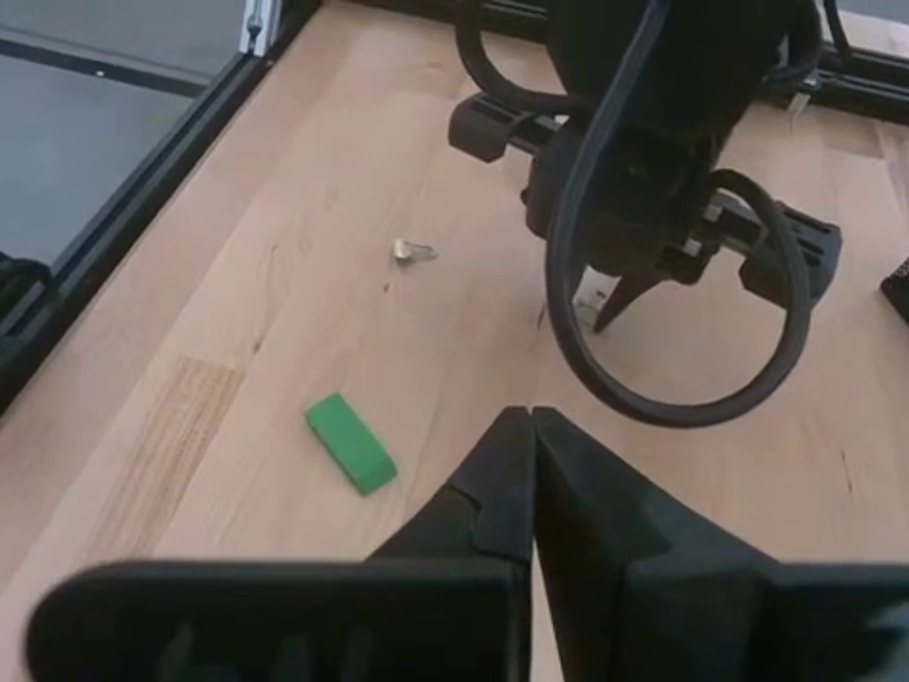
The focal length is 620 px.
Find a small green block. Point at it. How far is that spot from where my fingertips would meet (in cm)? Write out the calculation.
Where the fingertips would meet: pixel (535, 440), depth ~ 10.9 cm
Small green block: pixel (356, 451), depth ~ 27.9 cm
Ahead = object depth - fingertip depth = 27.9 - 10.9 = 17.0 cm
Right of the fingertips ~ -6.4 cm
Down from the fingertips ~ 3.4 cm
Straight-line distance = sqrt(ahead**2 + right**2 + down**2) = sqrt(17.0**2 + (-6.4)**2 + 3.4**2) = 18.5 cm
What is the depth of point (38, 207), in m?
1.38
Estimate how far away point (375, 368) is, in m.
0.31
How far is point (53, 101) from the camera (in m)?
1.61
